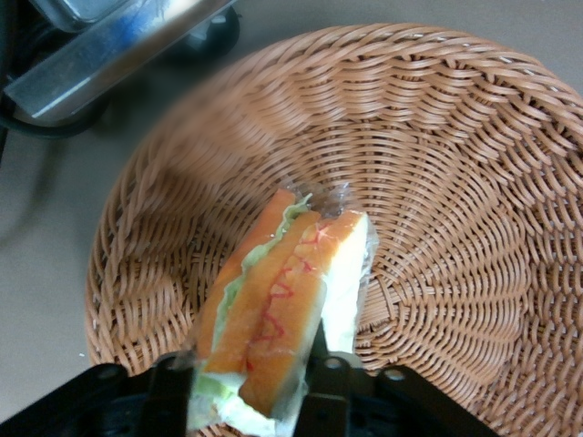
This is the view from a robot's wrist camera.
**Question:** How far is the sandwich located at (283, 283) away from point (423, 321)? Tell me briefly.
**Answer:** Around 4.8 in.

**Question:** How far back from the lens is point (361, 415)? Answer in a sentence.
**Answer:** It's roughly 4.1 in from the lens.

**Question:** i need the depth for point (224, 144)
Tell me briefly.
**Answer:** 7.2 in from the camera.

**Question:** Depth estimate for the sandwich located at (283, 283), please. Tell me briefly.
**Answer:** About 5.4 in.

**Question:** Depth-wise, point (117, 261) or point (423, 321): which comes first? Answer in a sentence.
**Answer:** Point (117, 261) is in front.

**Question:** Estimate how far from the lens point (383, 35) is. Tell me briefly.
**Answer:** Looks like 6.2 in.

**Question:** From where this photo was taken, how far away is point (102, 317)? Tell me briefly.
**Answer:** About 6.8 in.

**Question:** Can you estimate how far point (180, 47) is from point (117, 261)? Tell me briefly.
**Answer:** roughly 4.5 in

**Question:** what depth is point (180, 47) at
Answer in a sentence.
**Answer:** The camera is 7.2 in from point (180, 47).

